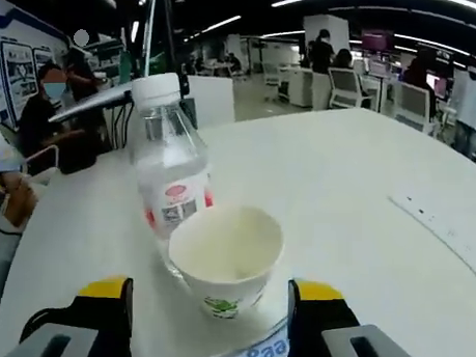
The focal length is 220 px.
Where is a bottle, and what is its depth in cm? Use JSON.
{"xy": [171, 165], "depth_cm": 13.8}
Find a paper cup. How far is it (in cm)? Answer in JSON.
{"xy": [224, 249], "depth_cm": 15.6}
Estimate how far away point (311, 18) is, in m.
3.740
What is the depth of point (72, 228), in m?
0.275
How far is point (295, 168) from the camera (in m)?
0.357
